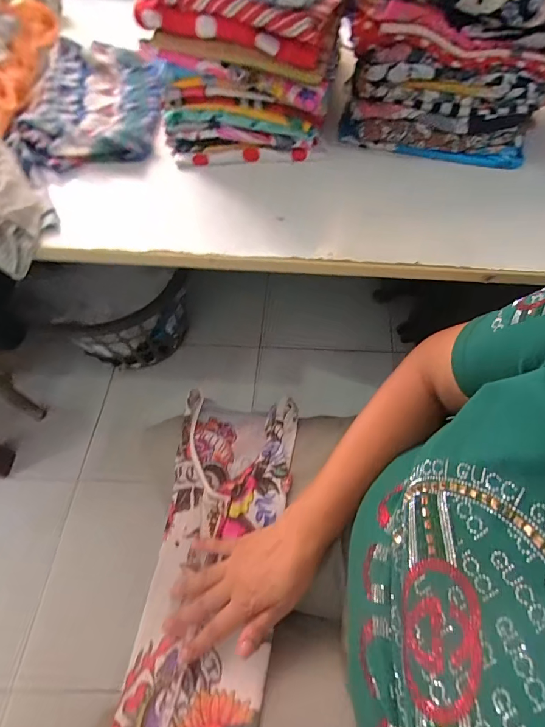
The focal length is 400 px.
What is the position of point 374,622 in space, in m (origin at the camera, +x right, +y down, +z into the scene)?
(0.076, 0.186, 0.282)

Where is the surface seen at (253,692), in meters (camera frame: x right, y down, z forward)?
(-0.013, 0.306, 0.381)

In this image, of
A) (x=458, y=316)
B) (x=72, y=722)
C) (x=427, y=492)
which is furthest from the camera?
(x=458, y=316)

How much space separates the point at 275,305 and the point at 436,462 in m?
0.890

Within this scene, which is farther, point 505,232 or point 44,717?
point 44,717

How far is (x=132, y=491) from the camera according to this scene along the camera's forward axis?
1.032 m

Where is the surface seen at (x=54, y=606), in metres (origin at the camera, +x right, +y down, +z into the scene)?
(-0.442, 0.507, 0.912)

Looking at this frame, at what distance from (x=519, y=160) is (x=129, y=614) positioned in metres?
1.113

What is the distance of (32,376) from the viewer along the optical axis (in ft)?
3.667

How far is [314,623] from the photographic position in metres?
0.434

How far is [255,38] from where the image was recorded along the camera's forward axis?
39.9cm

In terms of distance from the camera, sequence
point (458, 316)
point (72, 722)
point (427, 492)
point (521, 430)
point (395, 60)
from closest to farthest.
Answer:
point (521, 430) < point (427, 492) < point (395, 60) < point (72, 722) < point (458, 316)

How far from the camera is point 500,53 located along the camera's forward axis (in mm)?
423

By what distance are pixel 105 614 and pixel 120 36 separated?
113.5 centimetres

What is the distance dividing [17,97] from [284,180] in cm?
34.8

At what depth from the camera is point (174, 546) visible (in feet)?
1.575

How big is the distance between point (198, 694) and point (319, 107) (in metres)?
0.618

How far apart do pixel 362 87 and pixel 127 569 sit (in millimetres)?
1028

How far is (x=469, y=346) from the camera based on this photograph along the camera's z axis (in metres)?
0.329

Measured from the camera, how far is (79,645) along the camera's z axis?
0.880 meters

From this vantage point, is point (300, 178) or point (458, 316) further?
point (458, 316)

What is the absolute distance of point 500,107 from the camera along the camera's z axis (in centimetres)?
46.1

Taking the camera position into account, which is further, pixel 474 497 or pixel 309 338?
pixel 309 338
